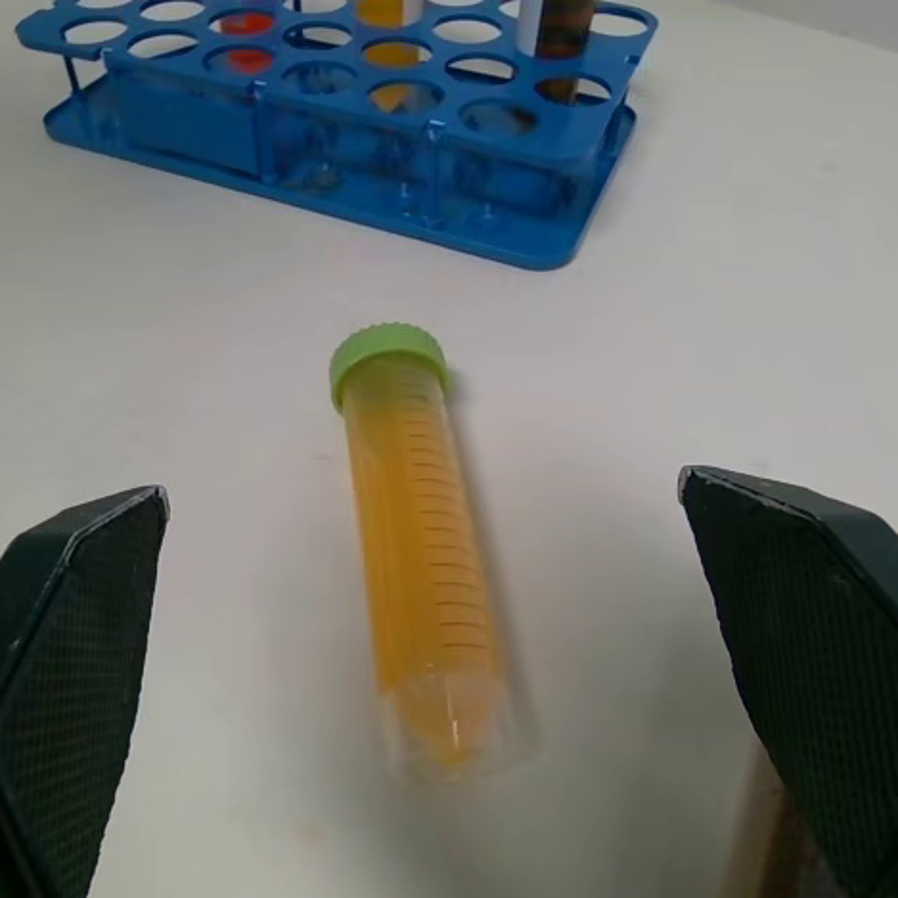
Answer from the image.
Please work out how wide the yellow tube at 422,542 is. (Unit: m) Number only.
0.028
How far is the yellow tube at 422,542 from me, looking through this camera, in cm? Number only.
17.5
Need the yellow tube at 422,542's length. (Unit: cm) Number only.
11.5
